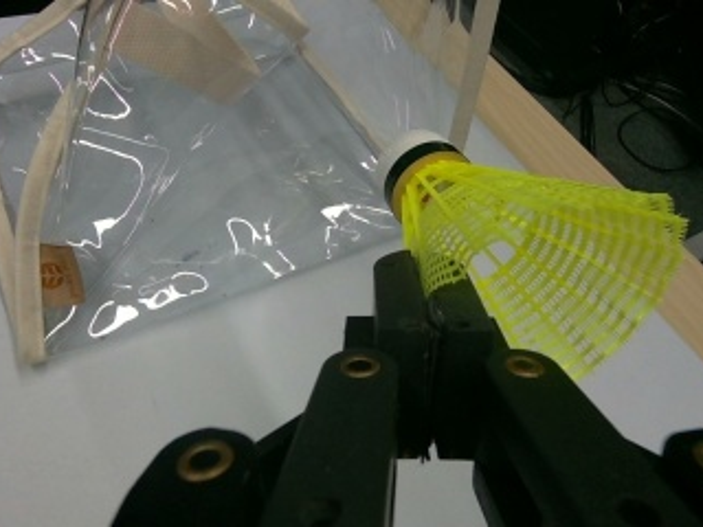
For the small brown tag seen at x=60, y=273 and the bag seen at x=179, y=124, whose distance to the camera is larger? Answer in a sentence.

The bag is more distant.

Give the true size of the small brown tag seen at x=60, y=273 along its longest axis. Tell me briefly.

Maybe 3.0 centimeters.

